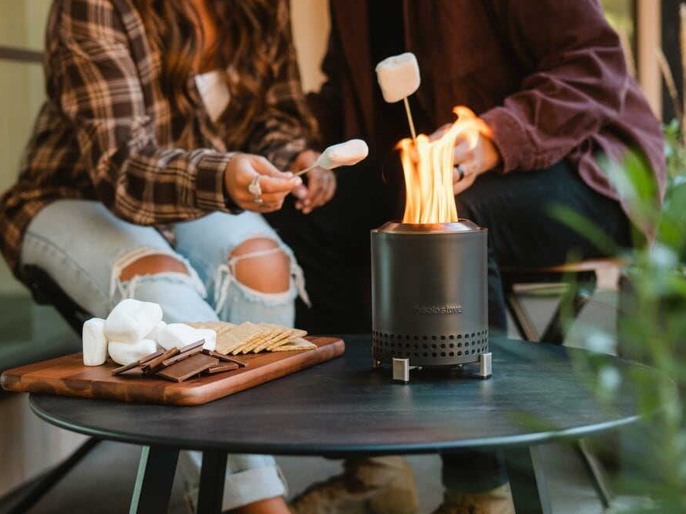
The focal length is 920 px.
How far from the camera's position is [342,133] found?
225 centimetres

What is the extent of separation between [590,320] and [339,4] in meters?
1.67

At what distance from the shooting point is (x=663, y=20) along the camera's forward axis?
22.1 ft

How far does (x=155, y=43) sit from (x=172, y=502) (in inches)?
39.8

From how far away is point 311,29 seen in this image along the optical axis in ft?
17.0

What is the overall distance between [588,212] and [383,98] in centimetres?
55

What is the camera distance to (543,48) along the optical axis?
6.19ft

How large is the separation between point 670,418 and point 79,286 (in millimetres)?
1489

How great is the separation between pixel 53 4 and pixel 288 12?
1.75 feet

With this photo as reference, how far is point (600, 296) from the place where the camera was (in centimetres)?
165

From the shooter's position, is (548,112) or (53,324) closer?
(548,112)

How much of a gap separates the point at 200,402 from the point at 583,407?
1.28 ft

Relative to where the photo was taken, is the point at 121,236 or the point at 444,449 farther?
the point at 121,236

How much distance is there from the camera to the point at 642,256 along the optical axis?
338 millimetres

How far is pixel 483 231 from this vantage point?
1.11m

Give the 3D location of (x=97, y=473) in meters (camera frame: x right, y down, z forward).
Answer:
(-0.61, 0.54, 2.27)

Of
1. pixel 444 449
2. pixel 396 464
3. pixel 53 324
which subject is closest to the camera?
pixel 444 449

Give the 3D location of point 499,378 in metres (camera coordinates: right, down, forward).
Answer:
(0.18, 0.14, 1.09)

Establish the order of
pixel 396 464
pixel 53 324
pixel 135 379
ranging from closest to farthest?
pixel 135 379
pixel 396 464
pixel 53 324

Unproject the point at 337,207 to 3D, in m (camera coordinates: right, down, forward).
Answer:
(-0.01, -0.11, 2.06)

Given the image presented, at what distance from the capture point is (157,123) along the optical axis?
191 centimetres

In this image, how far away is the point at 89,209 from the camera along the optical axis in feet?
5.88
